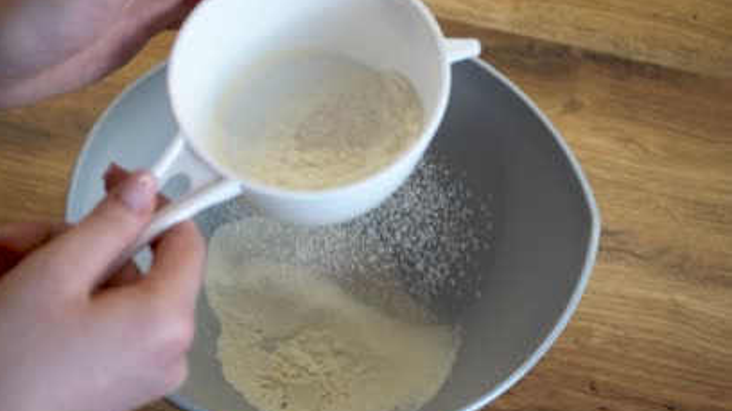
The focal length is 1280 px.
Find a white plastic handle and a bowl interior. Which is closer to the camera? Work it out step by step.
White plastic handle: at (187, 201), depth ~ 52.1 cm
Bowl interior: at (503, 270), depth ~ 64.9 cm
Depths: 52.1 < 64.9
Closer to the camera: white plastic handle
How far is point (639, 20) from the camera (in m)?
0.761
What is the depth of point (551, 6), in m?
0.769
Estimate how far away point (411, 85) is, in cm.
60.1
